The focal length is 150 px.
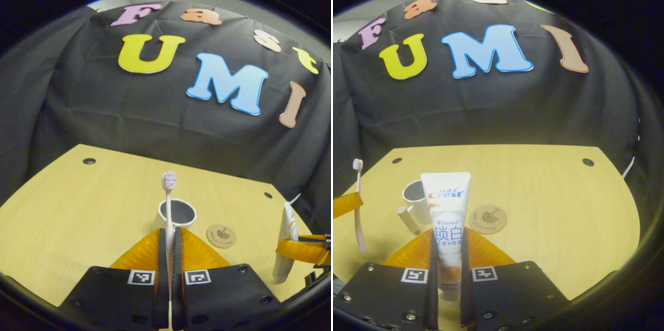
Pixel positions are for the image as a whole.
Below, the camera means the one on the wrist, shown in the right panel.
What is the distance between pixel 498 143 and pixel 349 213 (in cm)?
70.3

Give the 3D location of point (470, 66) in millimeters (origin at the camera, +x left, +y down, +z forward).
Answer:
(72, -492, 503)

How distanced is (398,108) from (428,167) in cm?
49.1

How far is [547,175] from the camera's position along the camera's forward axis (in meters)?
0.469

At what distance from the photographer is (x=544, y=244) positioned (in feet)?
0.854

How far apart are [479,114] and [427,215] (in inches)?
20.98

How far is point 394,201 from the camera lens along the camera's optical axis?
1.136 ft

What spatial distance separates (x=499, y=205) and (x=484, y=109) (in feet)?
1.552

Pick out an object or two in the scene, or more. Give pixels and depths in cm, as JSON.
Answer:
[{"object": "cup", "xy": [416, 195], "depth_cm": 29.3}, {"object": "toothpaste", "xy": [446, 216], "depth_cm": 11.5}]

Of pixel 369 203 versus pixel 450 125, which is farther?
pixel 450 125

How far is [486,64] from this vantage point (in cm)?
48.7

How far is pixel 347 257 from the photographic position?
0.459 feet

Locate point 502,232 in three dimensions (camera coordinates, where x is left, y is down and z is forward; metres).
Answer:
(-0.019, 0.160, 0.290)

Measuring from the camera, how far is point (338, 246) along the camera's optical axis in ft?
0.510

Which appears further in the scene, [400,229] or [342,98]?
[342,98]

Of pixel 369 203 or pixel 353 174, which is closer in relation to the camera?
pixel 369 203

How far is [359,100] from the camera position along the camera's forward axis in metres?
0.561

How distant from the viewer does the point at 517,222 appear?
315 mm
